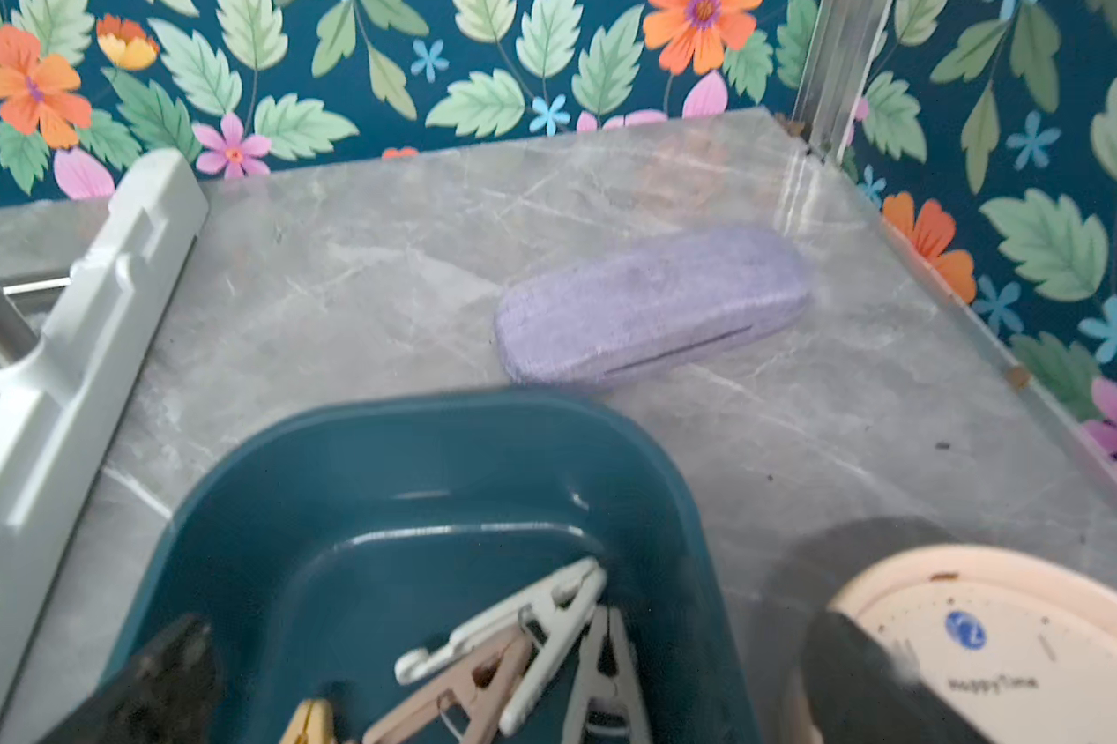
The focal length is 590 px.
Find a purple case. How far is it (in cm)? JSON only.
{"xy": [648, 308], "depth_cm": 27.3}
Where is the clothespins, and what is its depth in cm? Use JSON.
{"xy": [502, 702], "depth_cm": 18.2}
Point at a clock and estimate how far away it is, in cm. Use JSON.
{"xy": [1052, 673], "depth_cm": 16.3}
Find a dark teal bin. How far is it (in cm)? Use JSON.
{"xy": [411, 489], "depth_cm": 22.4}
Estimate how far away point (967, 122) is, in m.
0.36
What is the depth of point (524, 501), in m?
0.22
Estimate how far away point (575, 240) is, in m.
0.37
